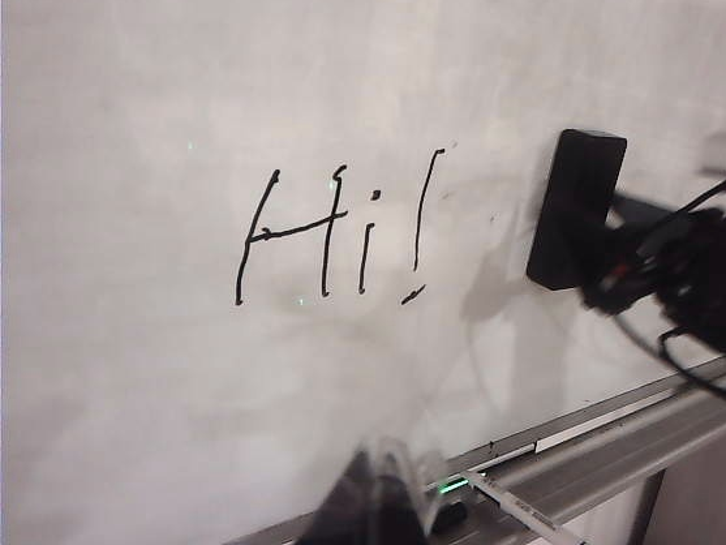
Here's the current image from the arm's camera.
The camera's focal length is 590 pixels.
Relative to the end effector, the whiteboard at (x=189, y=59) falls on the left.
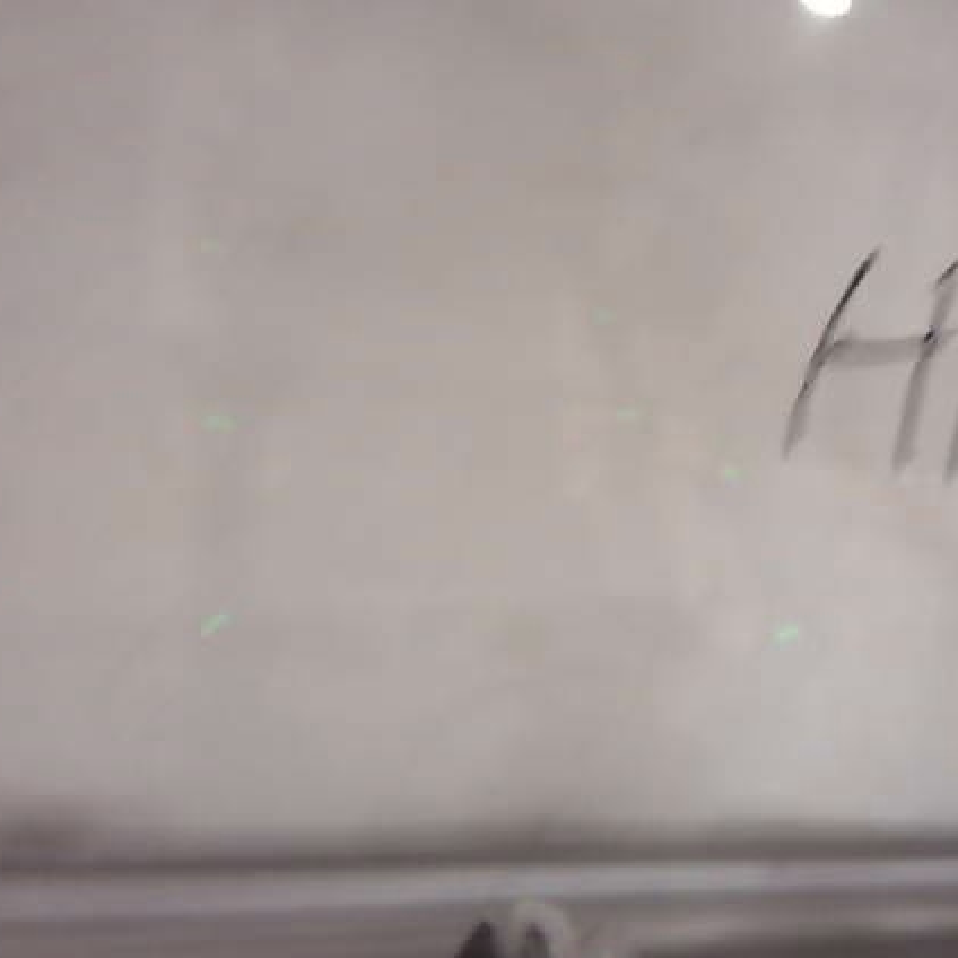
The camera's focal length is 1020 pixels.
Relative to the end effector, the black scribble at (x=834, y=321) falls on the right.
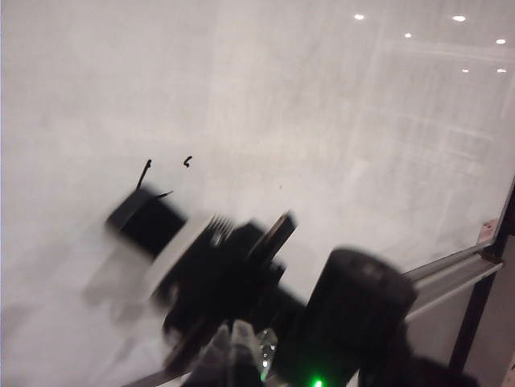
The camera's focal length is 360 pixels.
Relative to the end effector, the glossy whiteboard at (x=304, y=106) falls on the right.
